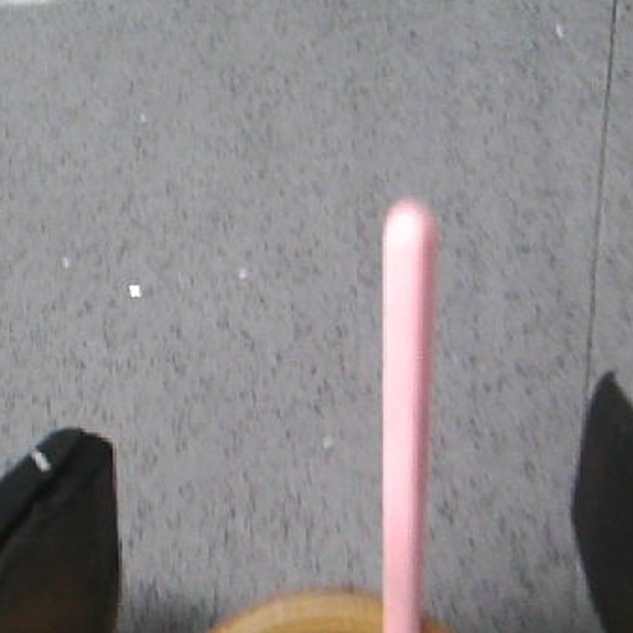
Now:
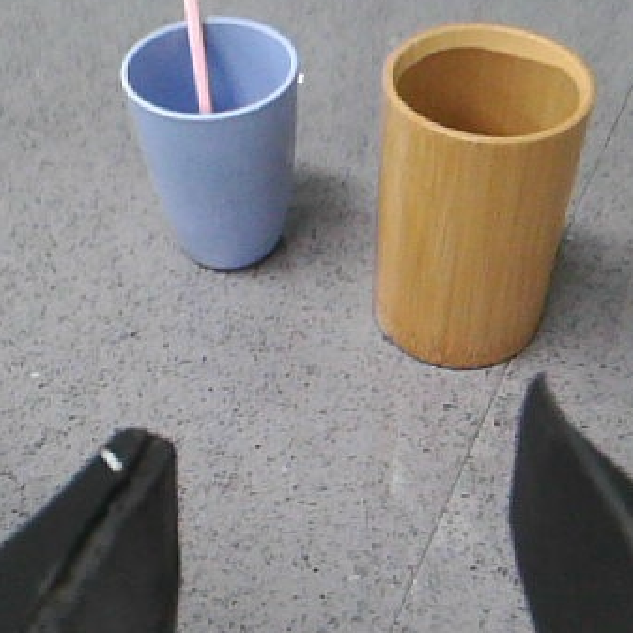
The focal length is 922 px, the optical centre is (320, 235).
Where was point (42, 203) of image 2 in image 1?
out of view
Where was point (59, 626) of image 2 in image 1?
on the gripper
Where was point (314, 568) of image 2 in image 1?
out of view
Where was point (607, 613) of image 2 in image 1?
on the gripper
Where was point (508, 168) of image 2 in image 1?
out of view
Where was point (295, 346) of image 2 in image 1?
out of view
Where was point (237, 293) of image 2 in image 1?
out of view
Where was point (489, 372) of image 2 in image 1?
out of view
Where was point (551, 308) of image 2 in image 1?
out of view
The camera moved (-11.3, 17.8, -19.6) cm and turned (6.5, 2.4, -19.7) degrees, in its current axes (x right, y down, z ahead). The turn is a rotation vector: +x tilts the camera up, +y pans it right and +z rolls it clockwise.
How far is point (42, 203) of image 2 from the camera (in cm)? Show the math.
Match in image 1: out of view, so can't triangulate
Depth ≈ 50.7 cm
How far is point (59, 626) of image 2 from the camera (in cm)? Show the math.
Match in image 1: it moves with the camera, so can't triangulate
Depth ≈ 7.4 cm
